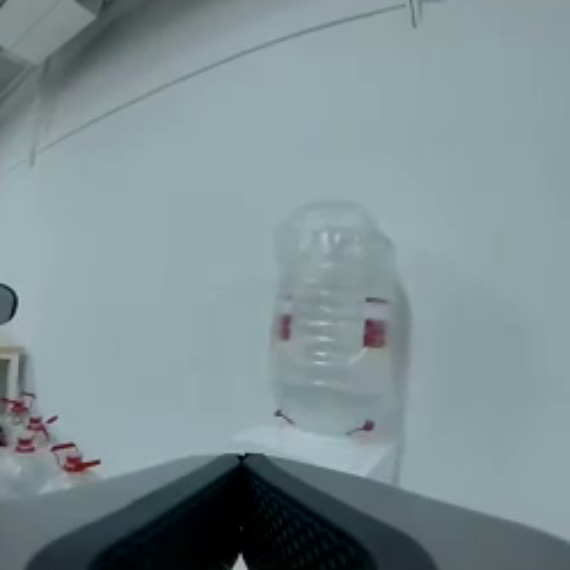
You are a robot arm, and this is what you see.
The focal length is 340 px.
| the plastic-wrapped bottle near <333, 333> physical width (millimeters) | 244 |
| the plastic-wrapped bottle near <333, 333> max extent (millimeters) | 481 |
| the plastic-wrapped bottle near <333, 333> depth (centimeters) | 66 |
